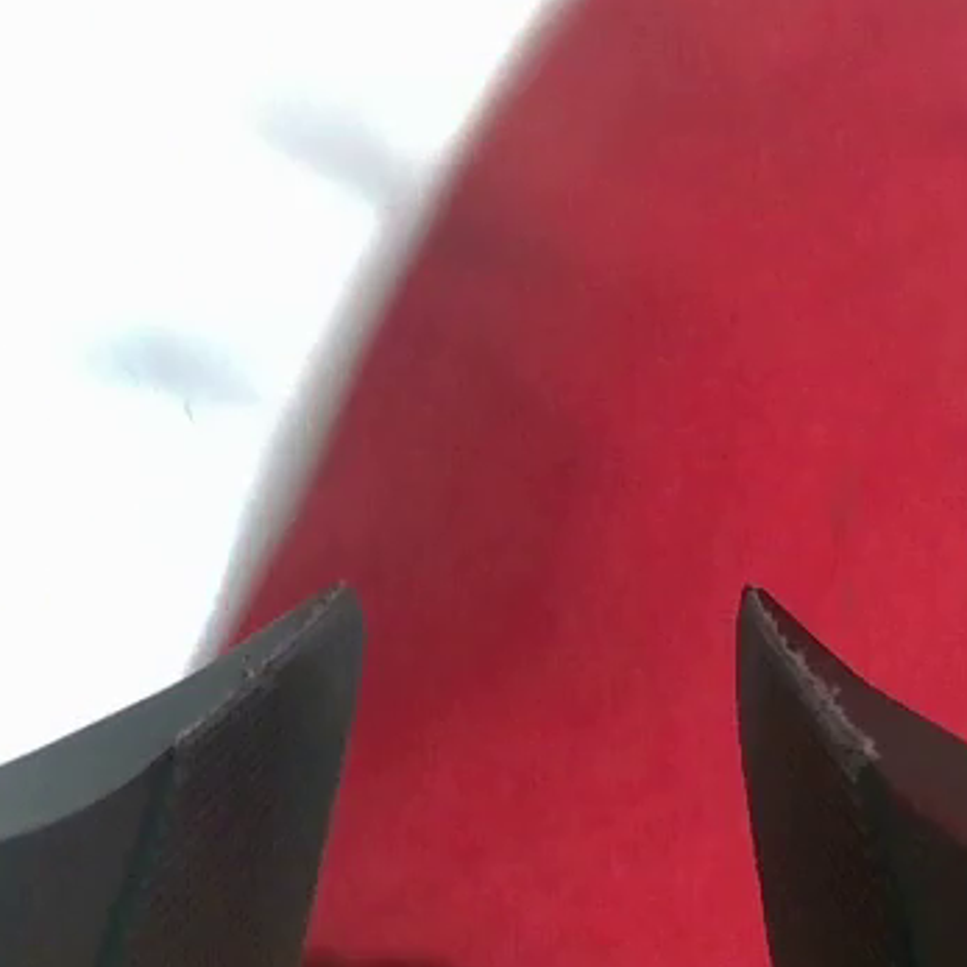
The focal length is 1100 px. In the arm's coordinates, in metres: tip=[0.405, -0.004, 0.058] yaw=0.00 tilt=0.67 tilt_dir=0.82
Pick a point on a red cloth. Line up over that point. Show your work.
Red cloth: at (921, 338)
Going straight down, the gripper lands at: (430, 498)
Offset right in the picture ≈ 0.106 m
Offset up in the picture ≈ 0.014 m
Picture right, in the arm's axes = (cos(yaw), sin(yaw)) = (cos(0.00), sin(0.00)) = (1.000, 0.000)
Picture up, in the arm's axes = (-sin(yaw), cos(yaw)) = (0.000, 1.000)
Move = offset right × picture right + offset up × picture up = 0.106 × (1.000, 0.000) + 0.014 × (0.000, 1.000) = (0.106, 0.014) m
Goal = tip + move = (0.405, -0.004) + (0.106, 0.014) = (0.511, 0.010) m
Length of the move = √(0.106² + 0.014²) = 0.107 m
Lined up before moving (within 0.02 m)? 0.107 ≥ 0.02, so no
